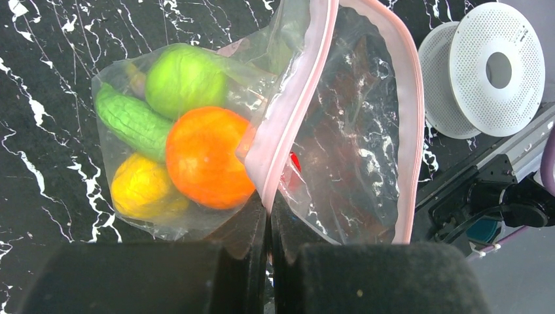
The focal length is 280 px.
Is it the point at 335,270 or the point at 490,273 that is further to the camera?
the point at 490,273

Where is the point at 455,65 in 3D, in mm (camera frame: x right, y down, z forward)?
(256, -132, 391)

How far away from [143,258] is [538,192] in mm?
506

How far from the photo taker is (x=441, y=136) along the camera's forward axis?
0.472 m

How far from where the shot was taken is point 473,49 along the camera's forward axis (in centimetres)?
40.1

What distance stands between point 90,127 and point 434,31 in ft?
1.711

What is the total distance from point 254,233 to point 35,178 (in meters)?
0.332

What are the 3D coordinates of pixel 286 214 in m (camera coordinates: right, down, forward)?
(0.005, 0.020, 0.103)

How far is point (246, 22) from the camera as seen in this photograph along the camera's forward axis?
369 mm

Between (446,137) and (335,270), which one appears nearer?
(335,270)

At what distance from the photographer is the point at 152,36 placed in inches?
13.21

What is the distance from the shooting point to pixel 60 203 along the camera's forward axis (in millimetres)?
309

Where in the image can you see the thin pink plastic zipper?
(286, 118)

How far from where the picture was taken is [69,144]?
311 mm

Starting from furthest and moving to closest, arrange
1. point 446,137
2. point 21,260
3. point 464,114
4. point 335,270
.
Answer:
point 446,137 > point 464,114 > point 21,260 > point 335,270

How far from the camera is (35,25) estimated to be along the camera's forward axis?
0.300 metres

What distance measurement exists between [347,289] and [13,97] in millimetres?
395

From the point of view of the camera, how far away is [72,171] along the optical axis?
312mm
